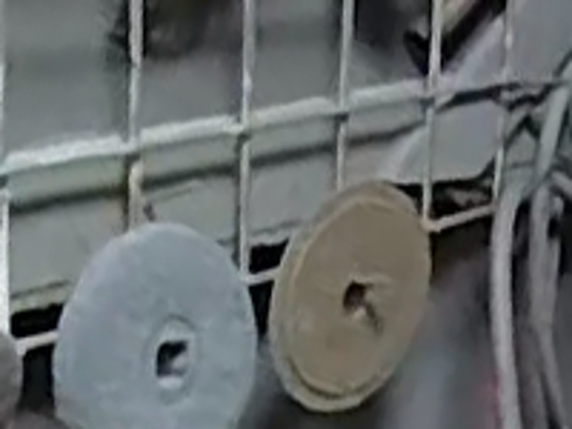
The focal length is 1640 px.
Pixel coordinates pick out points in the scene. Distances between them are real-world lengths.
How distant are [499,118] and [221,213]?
0.523 ft

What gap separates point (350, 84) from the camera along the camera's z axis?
0.61 meters

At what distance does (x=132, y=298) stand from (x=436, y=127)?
18.3 centimetres

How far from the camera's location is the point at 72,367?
0.50 metres

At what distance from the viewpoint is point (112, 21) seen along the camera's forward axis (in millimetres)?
530

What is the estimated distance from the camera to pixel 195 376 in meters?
0.54

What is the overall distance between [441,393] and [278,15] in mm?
222

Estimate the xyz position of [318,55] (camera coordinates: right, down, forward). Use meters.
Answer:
(0.012, -0.059, 0.612)

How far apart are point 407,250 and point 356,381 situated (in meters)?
0.05

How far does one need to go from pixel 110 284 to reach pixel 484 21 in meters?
0.23

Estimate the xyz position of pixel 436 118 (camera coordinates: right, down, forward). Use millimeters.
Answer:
(59, -38, 645)

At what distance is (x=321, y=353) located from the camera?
608 millimetres

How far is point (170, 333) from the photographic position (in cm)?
52.4

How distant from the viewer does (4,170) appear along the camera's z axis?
0.49 m

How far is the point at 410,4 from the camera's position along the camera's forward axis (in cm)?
63.5

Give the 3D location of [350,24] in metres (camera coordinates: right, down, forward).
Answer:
(0.023, -0.069, 0.600)

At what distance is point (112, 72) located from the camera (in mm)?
539
